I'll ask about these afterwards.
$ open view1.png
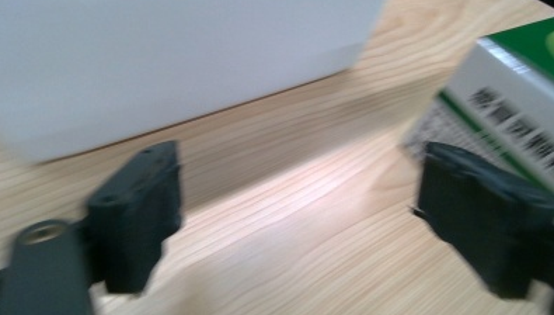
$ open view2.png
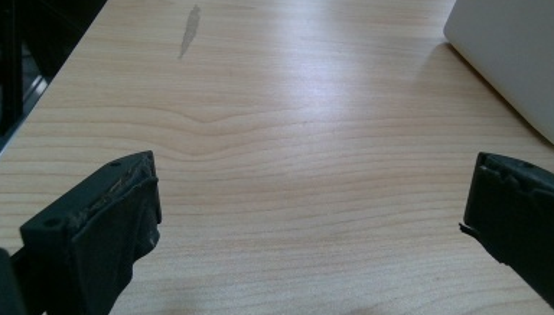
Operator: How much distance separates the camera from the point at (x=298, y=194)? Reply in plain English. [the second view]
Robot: Relative to the camera, the point at (x=298, y=194) sits at a depth of 0.147 metres.
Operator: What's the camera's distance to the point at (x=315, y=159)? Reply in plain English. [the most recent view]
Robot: Judging by eye, the point at (x=315, y=159) is 0.164 metres from the camera.
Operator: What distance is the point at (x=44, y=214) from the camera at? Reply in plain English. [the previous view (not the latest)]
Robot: The scene depth at the point at (x=44, y=214) is 0.133 metres.
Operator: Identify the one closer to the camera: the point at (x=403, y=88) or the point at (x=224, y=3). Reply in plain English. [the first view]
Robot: When the point at (x=403, y=88) and the point at (x=224, y=3) are compared by distance to the camera, the closer is the point at (x=224, y=3).
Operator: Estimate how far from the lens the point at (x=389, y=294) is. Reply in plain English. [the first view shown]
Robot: From the lens, the point at (x=389, y=294) is about 0.135 metres away.
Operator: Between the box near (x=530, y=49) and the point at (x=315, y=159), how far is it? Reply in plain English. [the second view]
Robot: The estimated distance from the box near (x=530, y=49) to the point at (x=315, y=159) is 0.158 metres.
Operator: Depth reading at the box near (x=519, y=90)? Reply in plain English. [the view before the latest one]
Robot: The box near (x=519, y=90) sits 0.115 metres from the camera.
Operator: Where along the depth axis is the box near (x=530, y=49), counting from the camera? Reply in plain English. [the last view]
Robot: The image puts the box near (x=530, y=49) at a depth of 0.194 metres.
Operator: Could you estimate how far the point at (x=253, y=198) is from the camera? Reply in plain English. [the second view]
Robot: Relative to the camera, the point at (x=253, y=198) sits at a depth of 0.143 metres.
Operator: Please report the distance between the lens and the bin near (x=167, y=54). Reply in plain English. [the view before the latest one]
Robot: The camera is separated from the bin near (x=167, y=54) by 0.132 metres.
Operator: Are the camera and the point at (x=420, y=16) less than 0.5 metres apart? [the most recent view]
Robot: Yes.
